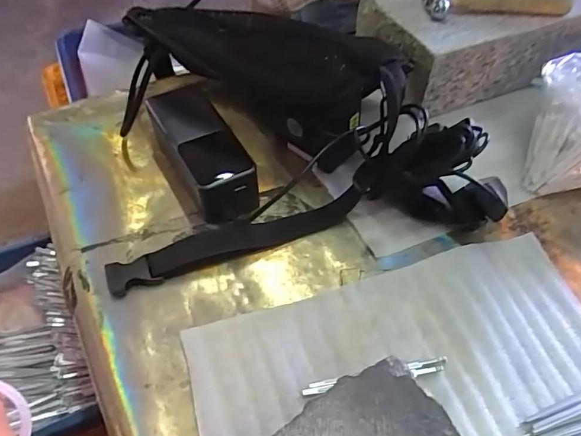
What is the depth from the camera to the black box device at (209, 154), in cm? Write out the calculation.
Opposite edges: (168, 91), (245, 216)
Real size across the view ≈ 13.3 cm
Size in pixels = √((245 - 168)² + (216 - 91)²) = 147 px
Focal length ≈ 450 px
Depth = focal length × real size / size in pixels = 450 × 13.3 / 147 = 40.7 cm
